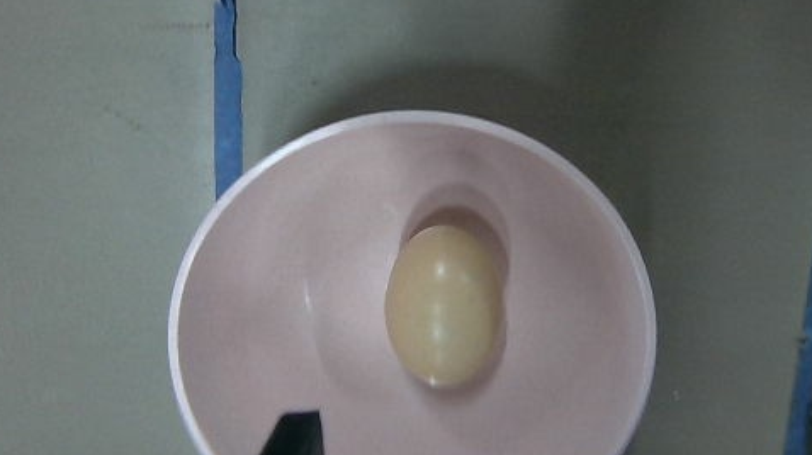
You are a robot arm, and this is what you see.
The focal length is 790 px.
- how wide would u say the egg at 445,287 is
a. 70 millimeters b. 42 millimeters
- b
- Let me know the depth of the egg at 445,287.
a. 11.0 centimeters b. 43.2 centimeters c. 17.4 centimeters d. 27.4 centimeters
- d
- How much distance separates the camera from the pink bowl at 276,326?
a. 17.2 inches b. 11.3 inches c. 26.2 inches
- b
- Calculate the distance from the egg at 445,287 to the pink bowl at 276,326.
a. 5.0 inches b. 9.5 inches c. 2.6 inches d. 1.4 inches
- c
